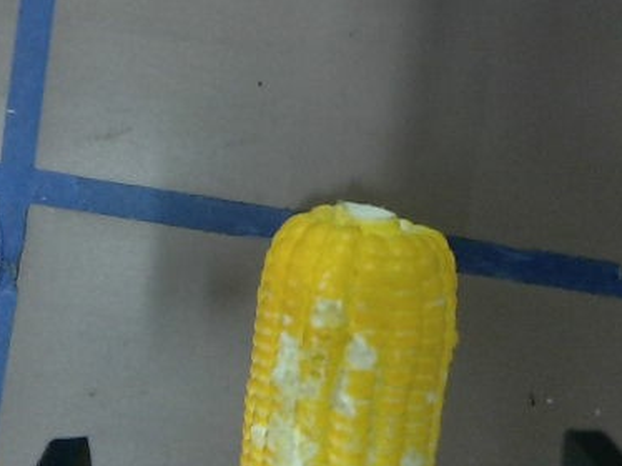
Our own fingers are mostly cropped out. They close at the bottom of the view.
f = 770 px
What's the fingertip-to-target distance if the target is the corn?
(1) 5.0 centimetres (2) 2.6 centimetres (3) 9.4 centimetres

(2)

